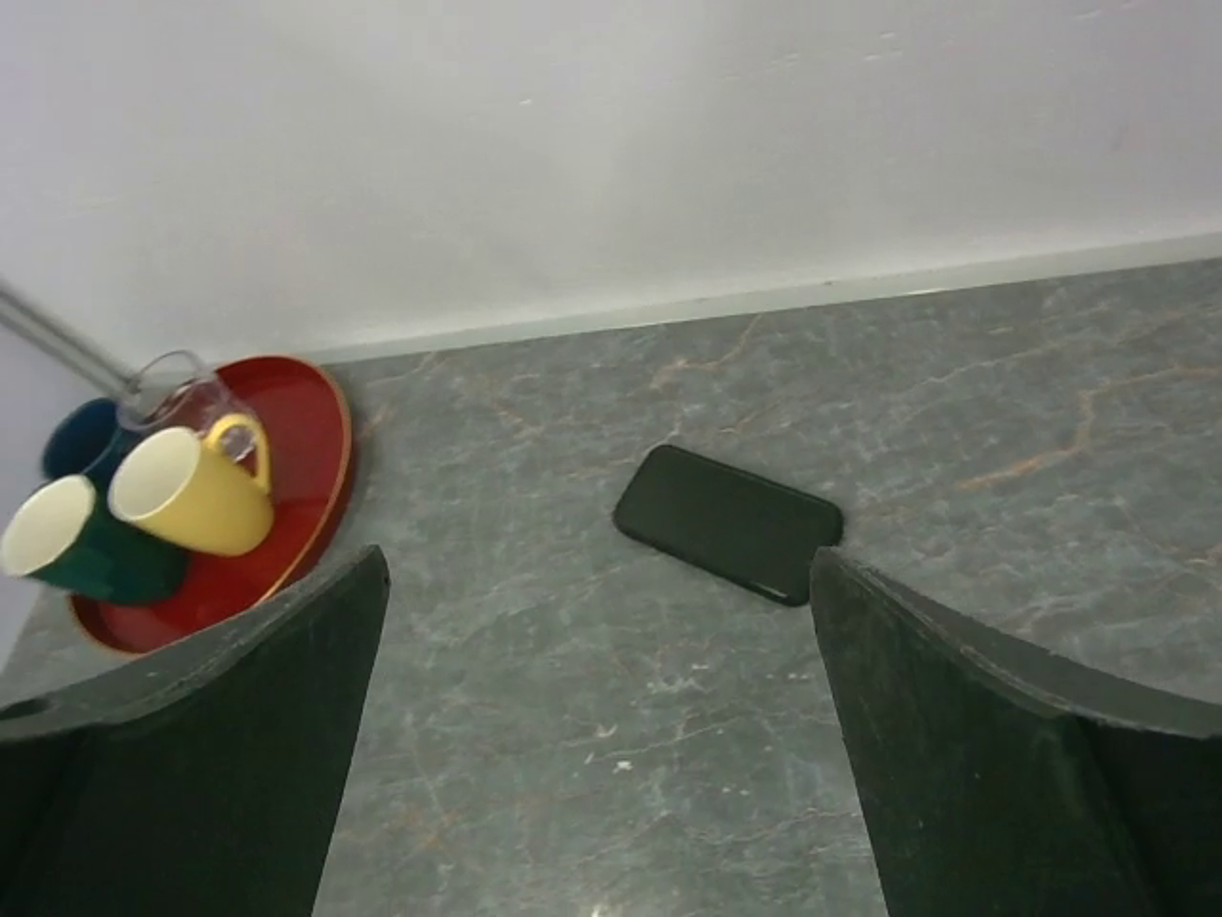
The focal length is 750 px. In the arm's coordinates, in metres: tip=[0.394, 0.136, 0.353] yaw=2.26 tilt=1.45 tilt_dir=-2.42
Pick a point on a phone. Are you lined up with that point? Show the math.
Phone: at (718, 516)
Spot straight below the gripper: (794, 810)
Error right in the picture ≈ -0.024 m
Error up in the picture ≈ 0.185 m
Picture right, in the arm's axes = (cos(yaw), sin(yaw)) = (cos(2.26), sin(2.26)) = (-0.636, 0.772)
Picture up, in the arm's axes = (-sin(yaw), cos(yaw)) = (-0.772, -0.636)
Move = error right × picture right + error up × picture up = -0.024 × (-0.636, 0.772) + 0.185 × (-0.772, -0.636) = (-0.128, -0.136) m
Goal = tip + move = (0.394, 0.136) + (-0.128, -0.136) = (0.266, 0.000) m
Distance to move = √((-0.128)² + (-0.136)²) = 0.187 m
Lined up (within 0.02 m)? 0.187 ≥ 0.02, so no
